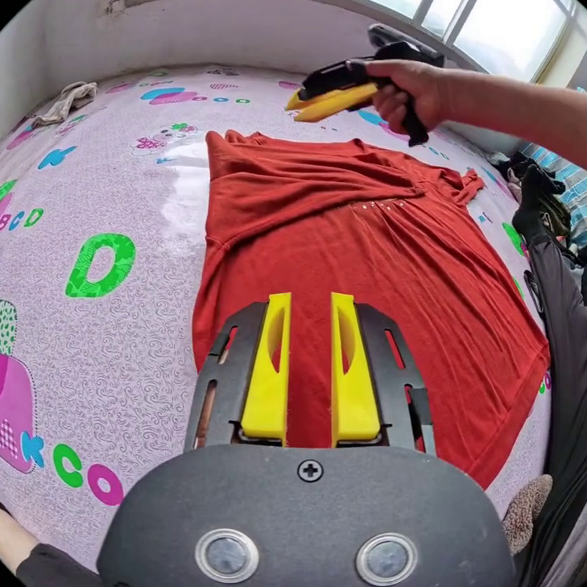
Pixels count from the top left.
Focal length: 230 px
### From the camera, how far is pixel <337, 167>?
About 32.2 centimetres from the camera.

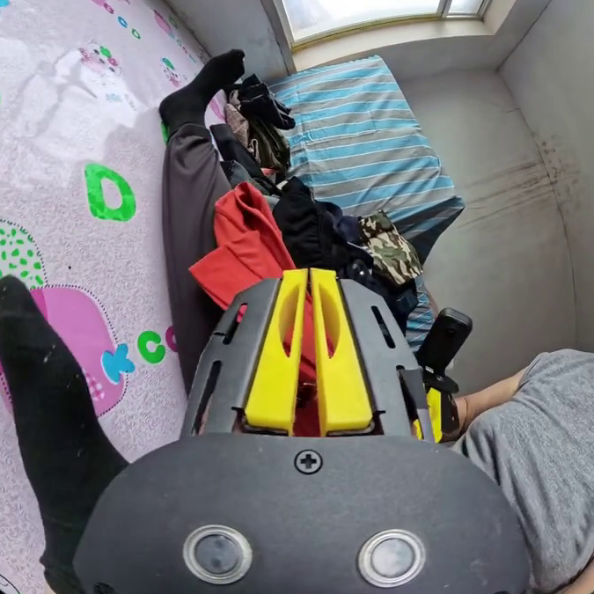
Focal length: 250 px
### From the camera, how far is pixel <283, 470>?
About 4.8 centimetres from the camera.

